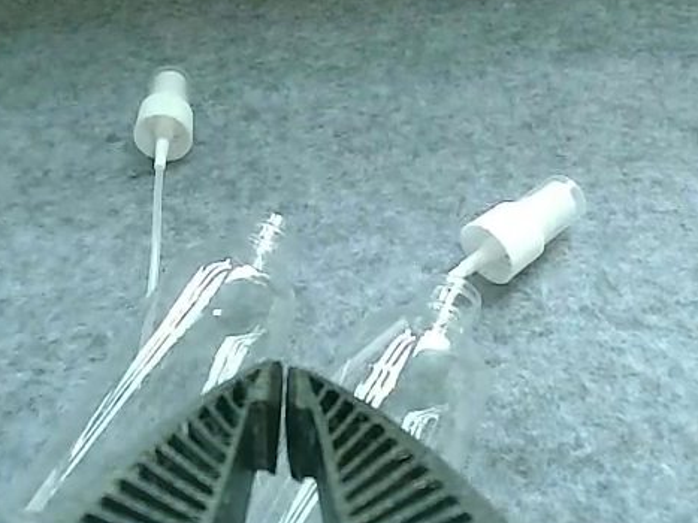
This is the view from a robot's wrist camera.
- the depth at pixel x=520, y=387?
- 205 mm
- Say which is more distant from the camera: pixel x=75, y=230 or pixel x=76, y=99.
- Pixel x=76, y=99
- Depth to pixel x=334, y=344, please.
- 217 mm
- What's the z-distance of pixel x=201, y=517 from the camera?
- 89 mm
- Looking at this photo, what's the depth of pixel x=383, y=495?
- 94 mm
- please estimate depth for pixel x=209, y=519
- 88 mm
